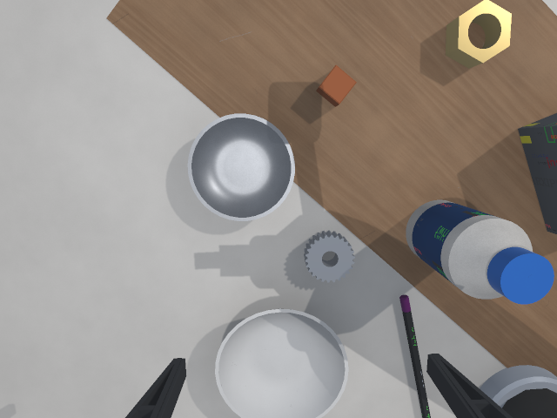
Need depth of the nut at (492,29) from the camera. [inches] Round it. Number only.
11

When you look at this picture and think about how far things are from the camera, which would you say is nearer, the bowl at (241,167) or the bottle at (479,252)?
bottle

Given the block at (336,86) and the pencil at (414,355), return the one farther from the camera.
pencil

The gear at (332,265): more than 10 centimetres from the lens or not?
Yes

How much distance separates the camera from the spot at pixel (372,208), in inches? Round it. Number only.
12

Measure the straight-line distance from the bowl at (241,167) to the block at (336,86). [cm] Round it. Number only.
10

